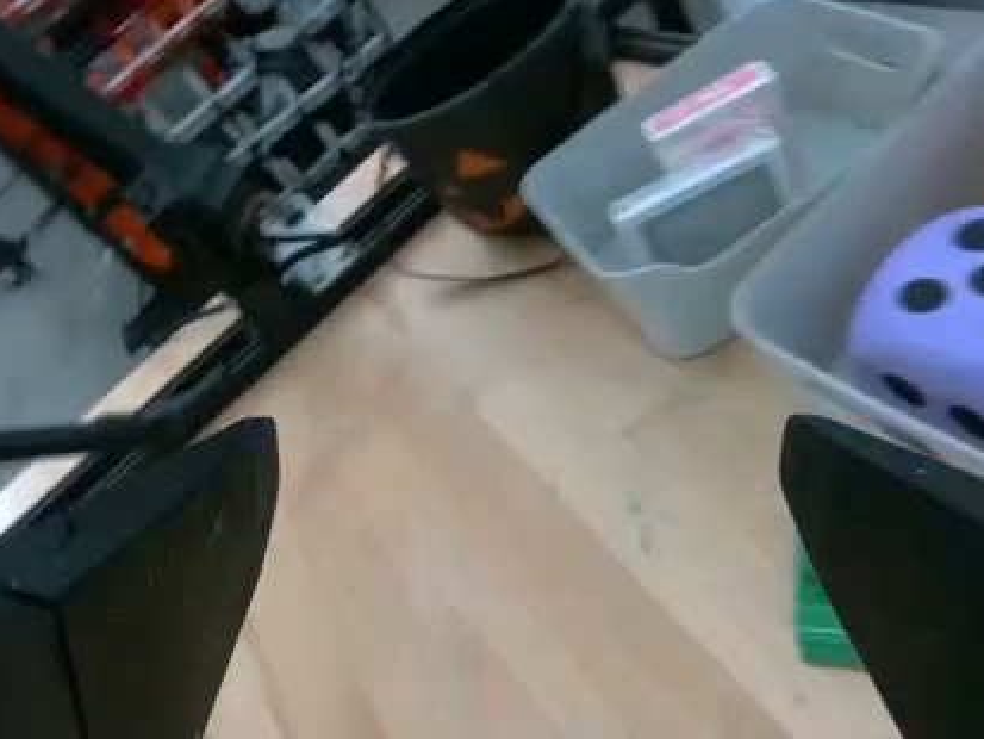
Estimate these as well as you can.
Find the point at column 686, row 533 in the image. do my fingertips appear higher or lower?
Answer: Higher.
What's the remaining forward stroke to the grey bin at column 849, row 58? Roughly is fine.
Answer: 14 in.
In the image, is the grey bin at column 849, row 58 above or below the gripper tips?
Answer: Above.
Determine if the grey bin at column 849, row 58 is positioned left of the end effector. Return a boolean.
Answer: False
